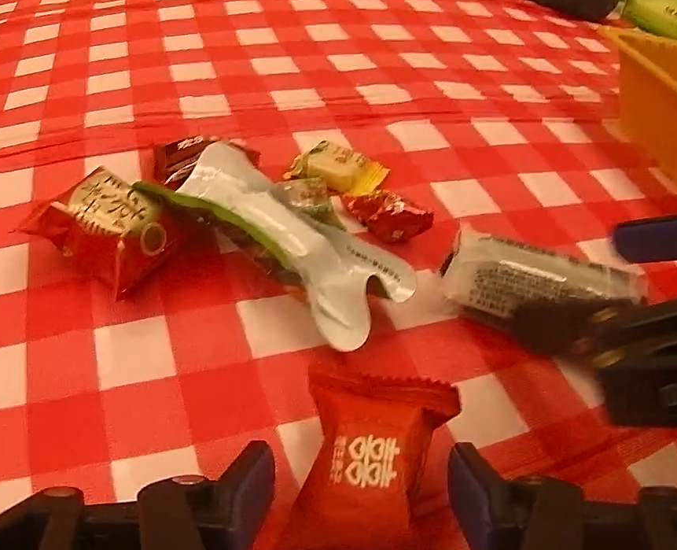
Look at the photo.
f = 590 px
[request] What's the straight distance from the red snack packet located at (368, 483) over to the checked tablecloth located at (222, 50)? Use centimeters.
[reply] ~33.2 centimeters.
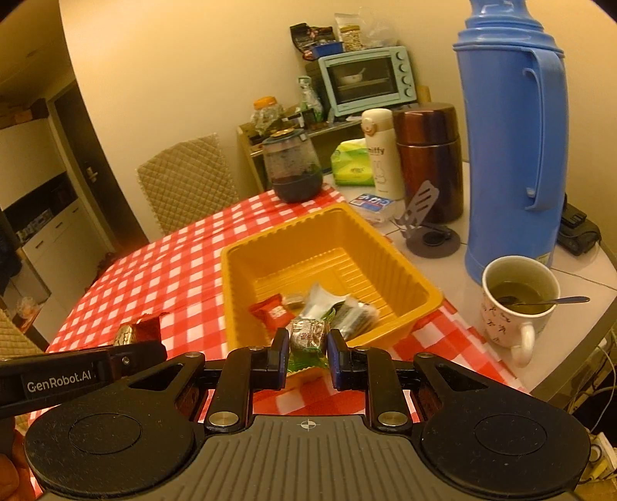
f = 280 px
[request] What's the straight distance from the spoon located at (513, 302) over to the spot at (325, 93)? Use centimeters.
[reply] ~120.4 centimeters.
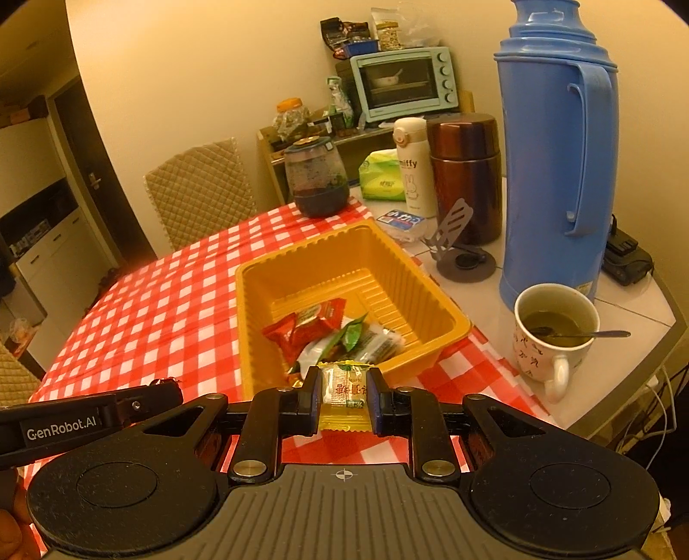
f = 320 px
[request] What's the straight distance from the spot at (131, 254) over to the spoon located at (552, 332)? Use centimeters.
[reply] ~363.9 centimeters.
